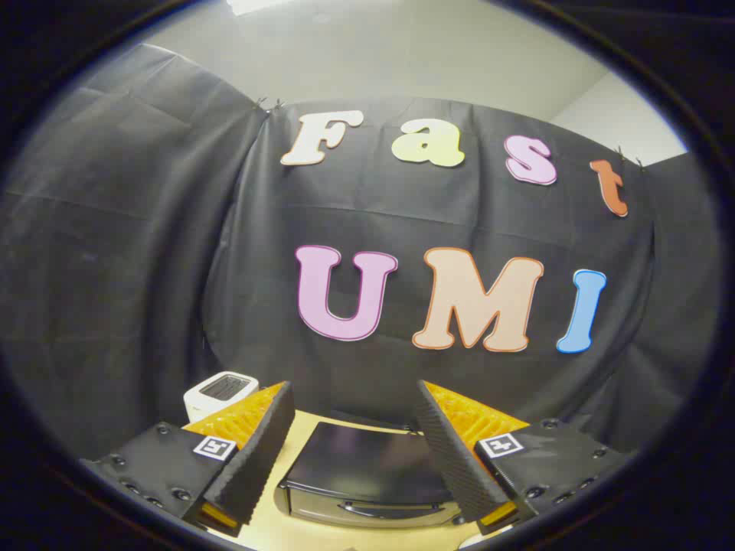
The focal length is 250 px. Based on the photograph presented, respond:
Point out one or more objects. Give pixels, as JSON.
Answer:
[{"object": "curved handle", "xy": [380, 508]}, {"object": "tan tabletop", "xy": [294, 528]}, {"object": "toaster oven", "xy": [367, 471]}]

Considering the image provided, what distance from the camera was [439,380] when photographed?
0.65 meters

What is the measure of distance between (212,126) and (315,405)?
49.19 inches

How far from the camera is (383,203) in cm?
71.0

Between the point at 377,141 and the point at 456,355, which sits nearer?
the point at 456,355

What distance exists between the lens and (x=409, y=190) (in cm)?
69.7

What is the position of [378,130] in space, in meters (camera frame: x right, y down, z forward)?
(0.042, -0.582, 0.736)

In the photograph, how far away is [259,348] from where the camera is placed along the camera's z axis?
2.553 ft

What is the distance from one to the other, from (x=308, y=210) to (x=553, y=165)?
0.86m

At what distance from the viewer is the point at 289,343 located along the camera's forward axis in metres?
0.76

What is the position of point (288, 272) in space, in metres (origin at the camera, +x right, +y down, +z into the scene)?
(-0.251, -0.011, 0.769)

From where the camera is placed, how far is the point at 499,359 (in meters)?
0.61

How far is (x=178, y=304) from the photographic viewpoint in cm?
67.0

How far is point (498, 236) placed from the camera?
0.63 metres

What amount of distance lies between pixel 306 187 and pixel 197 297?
593 millimetres

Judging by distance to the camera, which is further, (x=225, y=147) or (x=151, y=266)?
(x=225, y=147)

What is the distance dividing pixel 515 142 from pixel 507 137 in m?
0.04

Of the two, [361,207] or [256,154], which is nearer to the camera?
[361,207]
